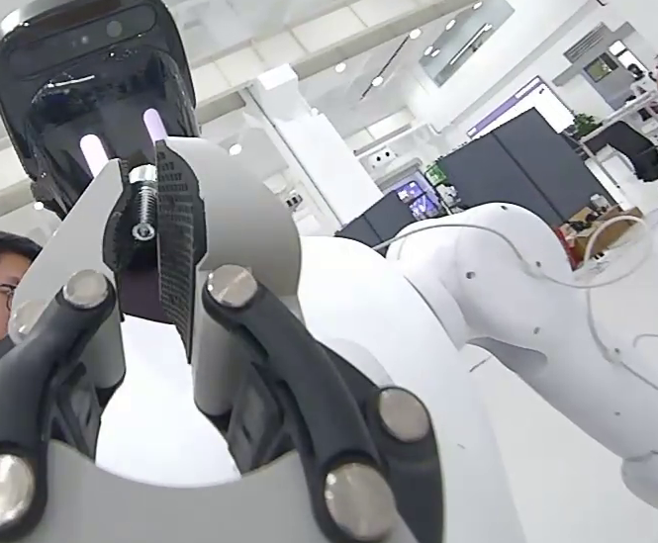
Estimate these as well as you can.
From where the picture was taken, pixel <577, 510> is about 71 in away.
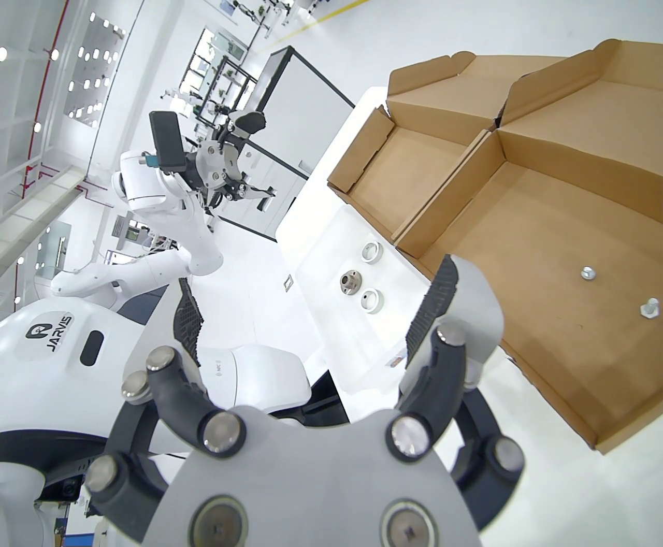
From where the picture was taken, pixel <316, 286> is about 25 in away.
